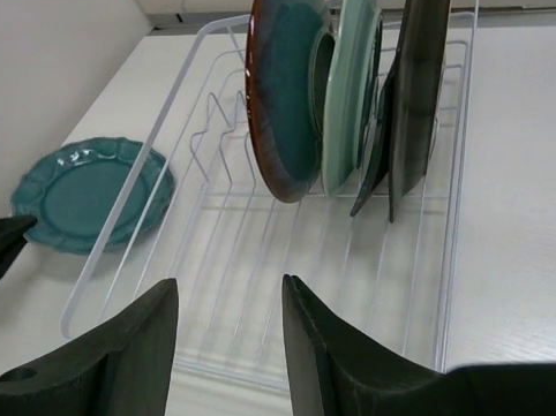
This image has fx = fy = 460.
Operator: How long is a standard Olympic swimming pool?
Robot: A standard Olympic swimming pool is 50 metres long.
Operator: Compare the square black plate at (418, 63) with the surface at (298, 112): which one is closer to the camera?
Robot: The square black plate at (418, 63)
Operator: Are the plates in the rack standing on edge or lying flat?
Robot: The plates in the rack are standing on edge.
Operator: please estimate depth for the spot at (374, 167)
Measure in centimeters. Don't use digits.
Robot: Thirty-four centimetres
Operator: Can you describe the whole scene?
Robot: A wire rack sits on a pale surface with several plates held in its far end, while its near end is empty. Another plate with a scalloped rim lies to the left of the rack. Dark gripper fingers reach in from the bottom of the view.
Operator: distance from camera to the spot at (287, 75) in centimeters? Don't use digits.
Robot: Thirty-five centimetres
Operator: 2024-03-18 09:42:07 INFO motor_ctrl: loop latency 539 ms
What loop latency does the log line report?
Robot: The log line reports a loop latency of 539 ms.
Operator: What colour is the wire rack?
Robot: The wire rack is white.
